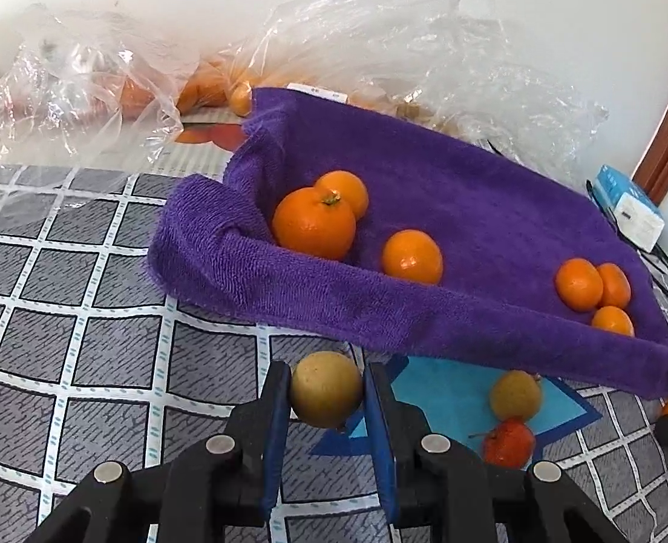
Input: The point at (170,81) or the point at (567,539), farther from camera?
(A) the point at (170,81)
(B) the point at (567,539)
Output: A
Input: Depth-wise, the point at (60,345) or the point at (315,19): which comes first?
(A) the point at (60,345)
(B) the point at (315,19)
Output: A
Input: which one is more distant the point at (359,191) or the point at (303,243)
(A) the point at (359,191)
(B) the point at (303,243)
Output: A
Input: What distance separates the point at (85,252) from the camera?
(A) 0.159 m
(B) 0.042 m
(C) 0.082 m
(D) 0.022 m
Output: A
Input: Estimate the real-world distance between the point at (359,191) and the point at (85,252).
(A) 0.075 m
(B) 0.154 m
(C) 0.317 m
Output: B
